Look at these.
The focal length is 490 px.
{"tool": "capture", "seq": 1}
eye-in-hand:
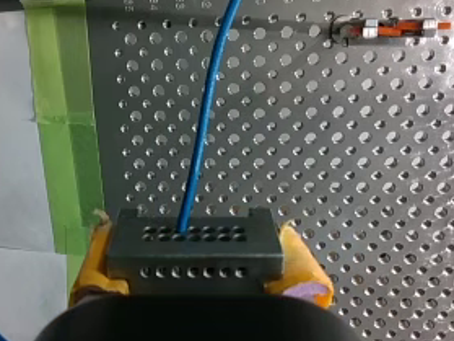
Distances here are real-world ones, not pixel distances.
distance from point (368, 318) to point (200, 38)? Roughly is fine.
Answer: distance from point (368, 318) to point (200, 38) is roughly 27 cm
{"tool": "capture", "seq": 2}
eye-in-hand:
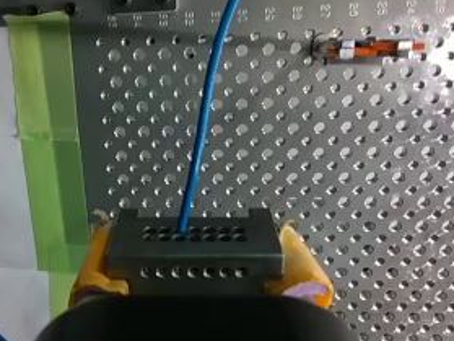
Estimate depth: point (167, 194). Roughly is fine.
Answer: Along the camera's viewing axis, point (167, 194) is 41 cm out.
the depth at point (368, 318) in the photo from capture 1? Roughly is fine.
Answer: The distance between the lens and point (368, 318) in the photo from capture 1 is 43 cm.
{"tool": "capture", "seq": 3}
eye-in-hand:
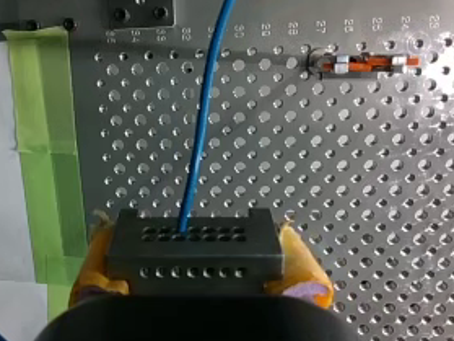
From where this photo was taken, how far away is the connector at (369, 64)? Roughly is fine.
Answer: The camera sees the connector at (369, 64) at a depth of 23 cm.
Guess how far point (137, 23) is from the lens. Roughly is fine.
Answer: From where the picture was taken, point (137, 23) is about 37 cm away.
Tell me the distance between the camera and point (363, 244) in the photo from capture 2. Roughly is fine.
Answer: The camera is separated from point (363, 244) in the photo from capture 2 by 41 cm.
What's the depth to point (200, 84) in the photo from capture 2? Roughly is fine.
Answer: Point (200, 84) in the photo from capture 2 appears at a camera distance of 38 cm.
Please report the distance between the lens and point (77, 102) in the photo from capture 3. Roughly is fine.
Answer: Relative to the camera, point (77, 102) in the photo from capture 3 sits at a depth of 39 cm.
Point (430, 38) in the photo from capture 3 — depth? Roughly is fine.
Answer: Looking through the camera, point (430, 38) in the photo from capture 3 is about 37 cm away.
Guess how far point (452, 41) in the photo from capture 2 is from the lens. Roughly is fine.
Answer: As far as I can tell, point (452, 41) in the photo from capture 2 is 37 cm from the camera.
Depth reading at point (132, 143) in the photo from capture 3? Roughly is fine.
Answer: Relative to the camera, point (132, 143) in the photo from capture 3 sits at a depth of 40 cm.
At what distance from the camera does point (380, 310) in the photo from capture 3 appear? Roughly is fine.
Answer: Seen from the camera, point (380, 310) in the photo from capture 3 lies at a depth of 42 cm.
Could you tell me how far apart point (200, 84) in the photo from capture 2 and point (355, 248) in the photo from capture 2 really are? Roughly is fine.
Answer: The actual distance between point (200, 84) in the photo from capture 2 and point (355, 248) in the photo from capture 2 is close to 18 cm.
